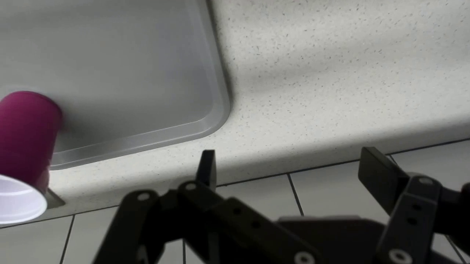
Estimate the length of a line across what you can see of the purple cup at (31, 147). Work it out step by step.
True size ≈ 13.7 cm
Edges: (31, 91), (31, 219)
Size in the image = 219 - 91 = 128 px
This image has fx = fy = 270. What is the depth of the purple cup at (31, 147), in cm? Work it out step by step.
Distance = focal length * true size / size in the image = 270 * 13.7 / 128 = 28.9 cm
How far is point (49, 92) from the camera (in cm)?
30.4
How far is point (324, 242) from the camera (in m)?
0.084
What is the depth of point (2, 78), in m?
0.283
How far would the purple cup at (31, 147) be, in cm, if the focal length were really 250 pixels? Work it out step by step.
Distance = focal length * true size / size in the image = 250 * 13.7 / 128 = 26.8 cm
